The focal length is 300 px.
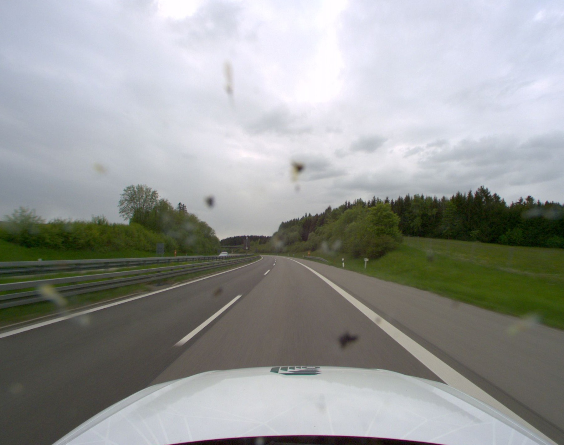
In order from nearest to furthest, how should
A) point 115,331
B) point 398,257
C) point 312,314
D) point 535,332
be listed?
1. point 535,332
2. point 115,331
3. point 312,314
4. point 398,257

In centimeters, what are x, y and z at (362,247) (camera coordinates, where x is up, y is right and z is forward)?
(-317, 1036, 3832)

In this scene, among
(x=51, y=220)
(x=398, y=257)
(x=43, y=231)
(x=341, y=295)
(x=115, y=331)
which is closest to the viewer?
(x=115, y=331)

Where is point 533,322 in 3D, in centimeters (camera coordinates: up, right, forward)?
(-205, 522, 597)

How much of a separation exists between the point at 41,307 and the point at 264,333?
248 inches

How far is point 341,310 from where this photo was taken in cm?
773

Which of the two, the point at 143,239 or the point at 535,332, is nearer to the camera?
the point at 535,332

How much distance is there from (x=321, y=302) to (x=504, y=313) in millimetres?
4634

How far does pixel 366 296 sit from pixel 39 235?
1778 inches

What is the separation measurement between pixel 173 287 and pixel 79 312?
6.65 m

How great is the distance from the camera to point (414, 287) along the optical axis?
12.3m

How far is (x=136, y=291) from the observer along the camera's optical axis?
40.6 feet

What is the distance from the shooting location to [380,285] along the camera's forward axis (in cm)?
1331

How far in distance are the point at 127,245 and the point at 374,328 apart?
2662 inches

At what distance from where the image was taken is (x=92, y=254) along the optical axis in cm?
4784

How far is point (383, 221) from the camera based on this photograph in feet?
121

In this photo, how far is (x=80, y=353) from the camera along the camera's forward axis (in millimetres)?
4742

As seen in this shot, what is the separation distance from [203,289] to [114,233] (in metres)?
57.3

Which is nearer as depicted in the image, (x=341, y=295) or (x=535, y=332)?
(x=535, y=332)

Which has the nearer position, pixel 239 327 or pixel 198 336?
pixel 198 336

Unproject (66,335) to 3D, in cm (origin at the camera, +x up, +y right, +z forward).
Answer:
(-224, -428, 601)

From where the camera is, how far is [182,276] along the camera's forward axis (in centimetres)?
1838

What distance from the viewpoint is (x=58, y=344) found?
5.39 m
